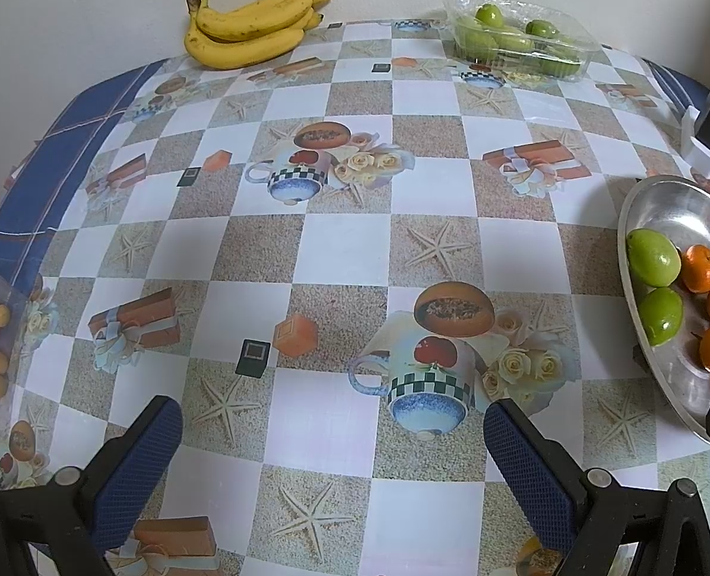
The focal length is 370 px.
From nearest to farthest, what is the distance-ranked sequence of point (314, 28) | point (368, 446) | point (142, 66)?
1. point (368, 446)
2. point (314, 28)
3. point (142, 66)

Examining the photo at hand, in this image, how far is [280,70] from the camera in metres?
0.383

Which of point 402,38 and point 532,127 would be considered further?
point 402,38

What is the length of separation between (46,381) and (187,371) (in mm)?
162

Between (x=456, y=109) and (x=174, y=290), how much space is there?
0.301 meters

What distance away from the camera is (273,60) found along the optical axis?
0.407 m

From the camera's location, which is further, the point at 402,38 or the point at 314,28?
the point at 314,28

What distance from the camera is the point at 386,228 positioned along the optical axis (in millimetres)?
261

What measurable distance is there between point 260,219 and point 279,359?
117mm

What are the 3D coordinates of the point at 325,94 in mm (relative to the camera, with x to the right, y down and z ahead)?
(-28, -204, 345)

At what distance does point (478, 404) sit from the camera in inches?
7.84

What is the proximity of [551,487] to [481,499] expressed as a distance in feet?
0.432

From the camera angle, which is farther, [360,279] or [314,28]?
[314,28]

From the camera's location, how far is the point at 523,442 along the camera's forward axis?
0.271 ft

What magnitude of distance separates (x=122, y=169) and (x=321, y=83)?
246 millimetres

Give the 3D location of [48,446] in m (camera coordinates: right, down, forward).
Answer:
(-0.255, 0.135, 0.204)

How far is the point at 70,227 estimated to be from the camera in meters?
0.313

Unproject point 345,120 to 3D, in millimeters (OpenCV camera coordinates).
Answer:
(-7, -159, 321)

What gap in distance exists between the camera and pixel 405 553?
0.534 ft

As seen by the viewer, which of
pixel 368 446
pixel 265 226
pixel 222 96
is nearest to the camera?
pixel 368 446

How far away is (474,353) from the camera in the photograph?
0.213 meters

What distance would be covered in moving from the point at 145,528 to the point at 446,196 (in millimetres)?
325

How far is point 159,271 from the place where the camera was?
0.268m
